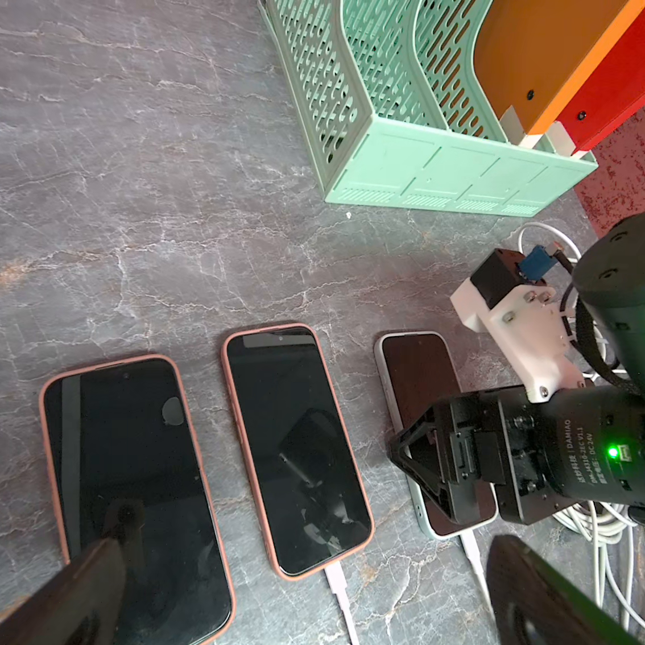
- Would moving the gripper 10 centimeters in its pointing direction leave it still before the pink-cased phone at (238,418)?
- yes
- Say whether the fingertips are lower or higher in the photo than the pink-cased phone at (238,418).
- lower
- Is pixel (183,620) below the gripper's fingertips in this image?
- yes
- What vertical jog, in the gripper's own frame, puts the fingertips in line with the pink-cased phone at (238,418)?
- down 7.0 centimeters
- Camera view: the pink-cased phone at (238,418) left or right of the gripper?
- left
